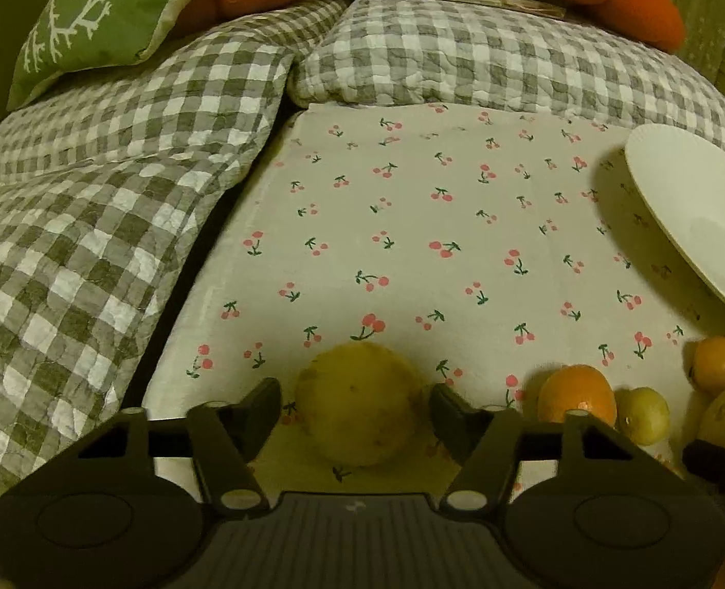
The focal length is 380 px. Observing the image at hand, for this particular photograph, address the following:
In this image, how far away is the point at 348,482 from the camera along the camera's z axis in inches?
5.59

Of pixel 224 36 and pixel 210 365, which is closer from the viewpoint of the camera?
pixel 210 365

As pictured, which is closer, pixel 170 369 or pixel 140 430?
pixel 140 430

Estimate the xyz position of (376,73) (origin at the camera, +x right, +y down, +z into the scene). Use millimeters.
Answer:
(12, -183, 279)

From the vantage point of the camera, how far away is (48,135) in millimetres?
278

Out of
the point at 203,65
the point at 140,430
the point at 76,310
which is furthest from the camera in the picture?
the point at 203,65

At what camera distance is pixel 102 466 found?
0.194 ft

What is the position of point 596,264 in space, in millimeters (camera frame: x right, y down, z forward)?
(139, -18, 197)

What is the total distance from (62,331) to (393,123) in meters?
0.267

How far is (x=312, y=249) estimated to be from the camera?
21.6cm

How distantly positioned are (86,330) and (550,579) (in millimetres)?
196

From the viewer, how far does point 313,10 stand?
390 millimetres

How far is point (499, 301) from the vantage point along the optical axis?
0.188 m

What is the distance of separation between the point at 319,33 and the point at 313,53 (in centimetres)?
12.8

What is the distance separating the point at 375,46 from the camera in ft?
0.890

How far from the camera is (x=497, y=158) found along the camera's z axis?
9.93 inches

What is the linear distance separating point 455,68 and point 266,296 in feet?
0.797

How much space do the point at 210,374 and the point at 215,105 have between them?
0.193 meters

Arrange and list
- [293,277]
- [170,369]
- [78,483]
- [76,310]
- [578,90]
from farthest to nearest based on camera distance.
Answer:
[578,90], [293,277], [170,369], [76,310], [78,483]

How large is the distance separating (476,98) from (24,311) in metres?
0.356

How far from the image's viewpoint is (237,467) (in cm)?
6.9

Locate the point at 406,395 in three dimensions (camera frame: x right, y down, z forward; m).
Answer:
(0.016, 0.036, 0.135)

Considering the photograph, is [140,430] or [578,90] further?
[578,90]
